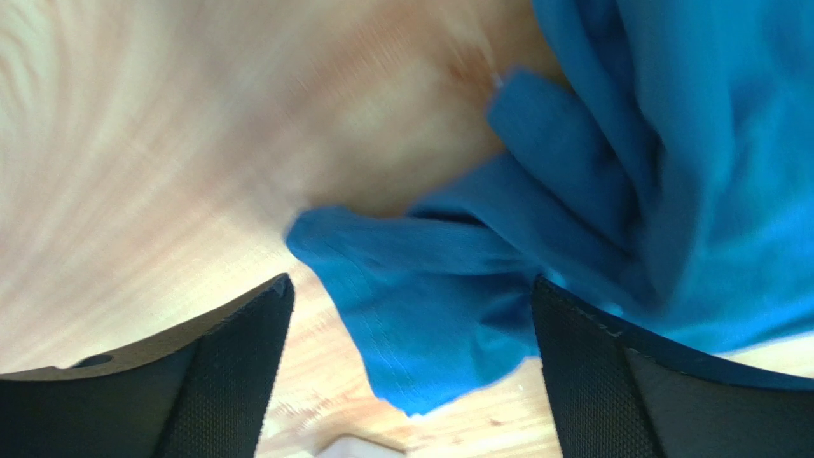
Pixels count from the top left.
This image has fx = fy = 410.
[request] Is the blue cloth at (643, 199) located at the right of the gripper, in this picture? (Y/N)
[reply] Y
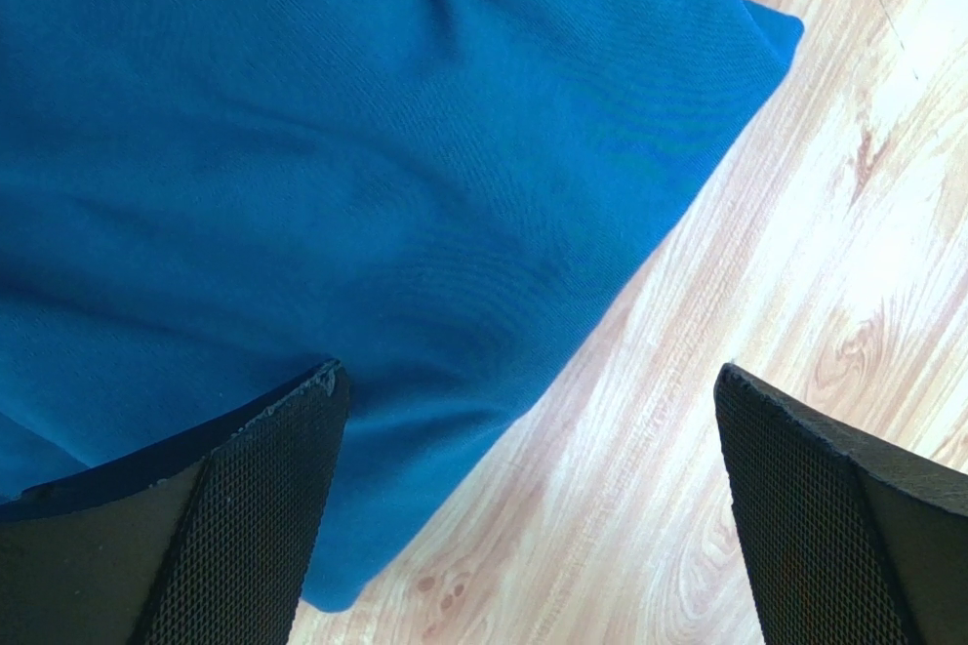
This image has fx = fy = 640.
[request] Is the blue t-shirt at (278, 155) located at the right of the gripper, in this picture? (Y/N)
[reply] N
